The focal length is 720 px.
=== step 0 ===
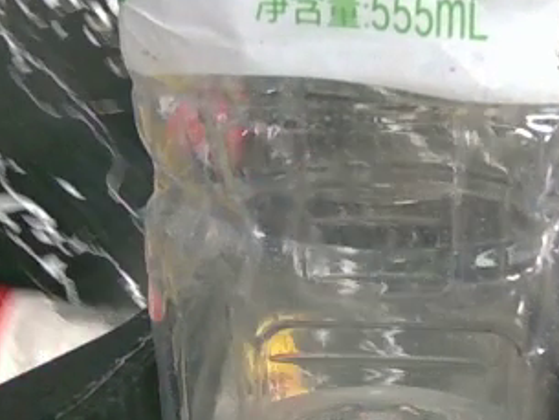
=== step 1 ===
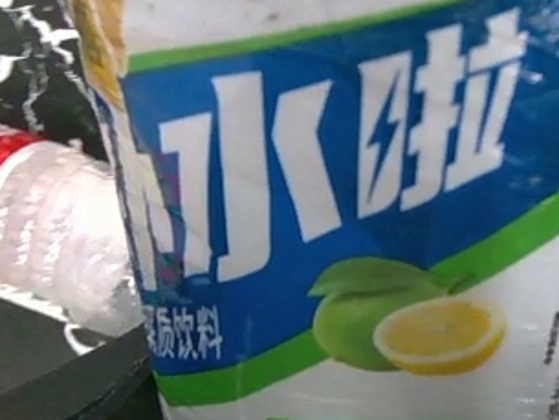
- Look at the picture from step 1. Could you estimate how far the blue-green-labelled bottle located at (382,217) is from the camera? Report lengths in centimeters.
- 6.5 cm
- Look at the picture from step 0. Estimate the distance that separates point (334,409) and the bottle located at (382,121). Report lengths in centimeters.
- 3.9 cm
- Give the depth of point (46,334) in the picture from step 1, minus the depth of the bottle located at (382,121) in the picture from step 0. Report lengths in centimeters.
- 26.3 cm
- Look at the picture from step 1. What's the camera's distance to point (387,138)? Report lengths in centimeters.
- 6.1 cm
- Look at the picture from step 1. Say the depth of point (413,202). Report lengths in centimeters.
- 6.4 cm
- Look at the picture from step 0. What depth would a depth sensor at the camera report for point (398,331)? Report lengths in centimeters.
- 8.5 cm
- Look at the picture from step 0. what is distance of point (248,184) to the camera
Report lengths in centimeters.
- 8.1 cm
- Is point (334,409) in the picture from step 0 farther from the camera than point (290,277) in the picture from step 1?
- yep
